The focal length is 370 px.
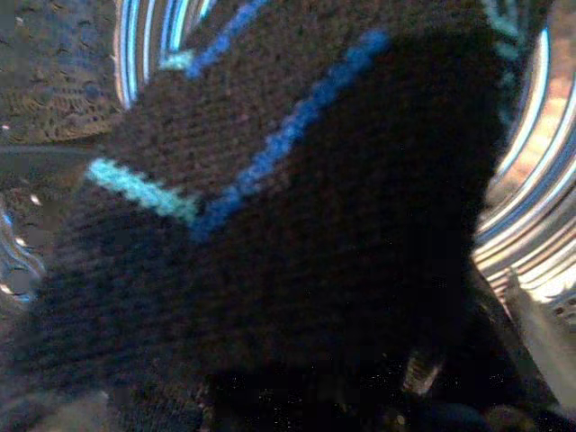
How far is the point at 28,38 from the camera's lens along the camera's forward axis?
32.7 cm

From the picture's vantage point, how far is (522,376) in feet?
0.203

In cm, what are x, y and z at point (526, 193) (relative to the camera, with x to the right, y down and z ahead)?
(27.4, -2.1, 41.6)

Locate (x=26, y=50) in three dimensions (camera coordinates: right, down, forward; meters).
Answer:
(-0.238, -0.147, 0.330)

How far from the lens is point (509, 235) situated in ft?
1.410

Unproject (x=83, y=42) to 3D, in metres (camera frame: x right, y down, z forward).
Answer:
(-0.207, -0.171, 0.365)

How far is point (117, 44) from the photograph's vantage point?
0.387 metres

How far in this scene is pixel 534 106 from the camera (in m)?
0.392

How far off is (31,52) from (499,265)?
0.546 metres

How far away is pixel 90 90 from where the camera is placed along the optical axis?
38.4 centimetres

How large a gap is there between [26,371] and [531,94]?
47.9cm

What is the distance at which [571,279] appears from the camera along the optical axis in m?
0.387

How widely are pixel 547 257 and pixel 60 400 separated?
0.481m

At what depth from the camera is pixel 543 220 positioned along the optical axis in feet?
1.348

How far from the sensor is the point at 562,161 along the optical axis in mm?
389
